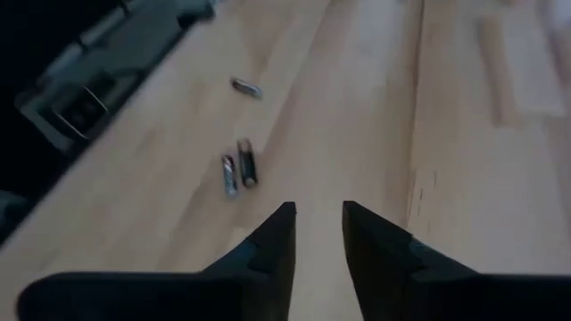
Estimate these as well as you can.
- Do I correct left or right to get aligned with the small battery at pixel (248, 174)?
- left
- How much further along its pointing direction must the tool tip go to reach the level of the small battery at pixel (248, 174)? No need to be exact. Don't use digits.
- one hundred forty-four millimetres
